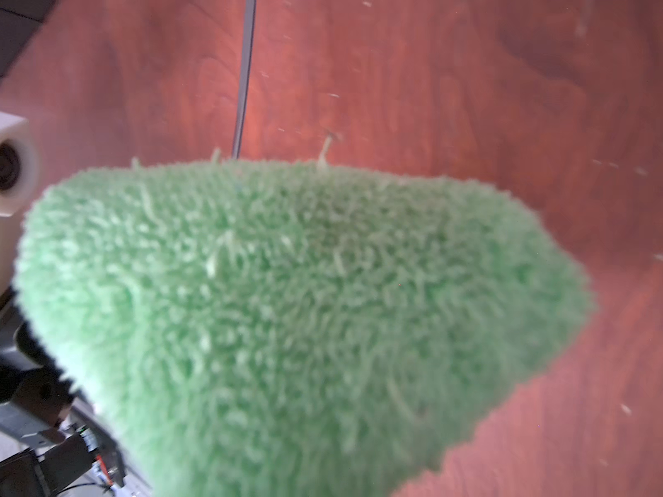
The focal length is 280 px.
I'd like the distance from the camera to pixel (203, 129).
7.7 in from the camera.
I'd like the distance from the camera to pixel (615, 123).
4.4 in from the camera.
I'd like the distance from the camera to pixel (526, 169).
4.9 in from the camera.
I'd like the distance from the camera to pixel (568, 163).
4.7 in from the camera.
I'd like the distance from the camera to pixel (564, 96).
4.6 in from the camera.
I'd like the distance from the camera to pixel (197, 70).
7.4 in from the camera.
